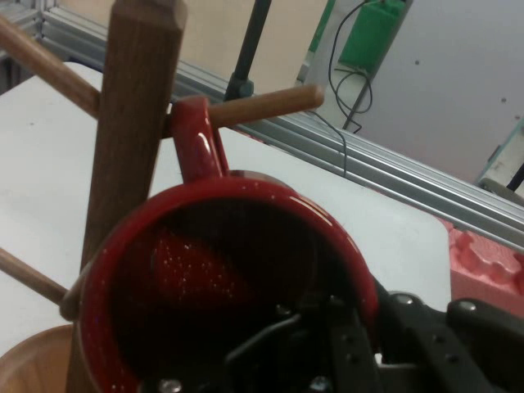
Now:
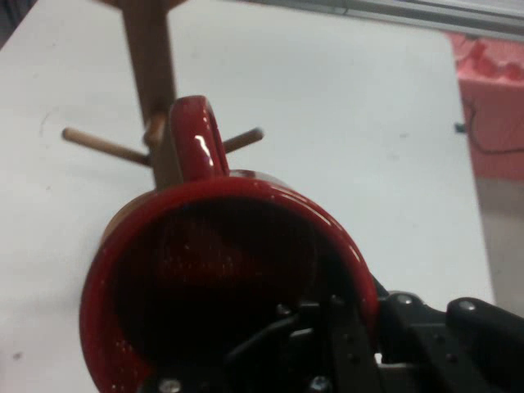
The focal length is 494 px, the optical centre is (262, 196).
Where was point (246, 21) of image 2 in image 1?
[245, 156]
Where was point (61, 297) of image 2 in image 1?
out of view
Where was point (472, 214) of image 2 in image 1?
out of view
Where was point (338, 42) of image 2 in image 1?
[334, 202]
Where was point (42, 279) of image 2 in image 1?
out of view
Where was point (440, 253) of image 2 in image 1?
out of view
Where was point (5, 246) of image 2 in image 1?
out of view
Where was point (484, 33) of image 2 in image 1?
[475, 228]
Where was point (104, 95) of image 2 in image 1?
[67, 192]
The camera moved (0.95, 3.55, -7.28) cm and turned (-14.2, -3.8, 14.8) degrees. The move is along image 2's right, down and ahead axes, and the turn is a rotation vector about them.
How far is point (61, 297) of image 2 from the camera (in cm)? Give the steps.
Same point in image 1: out of view, so can't triangulate
Depth by eye ≈ 43.3 cm
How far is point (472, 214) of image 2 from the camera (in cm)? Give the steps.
Same point in image 1: out of view, so can't triangulate
Depth by eye ≈ 52.1 cm
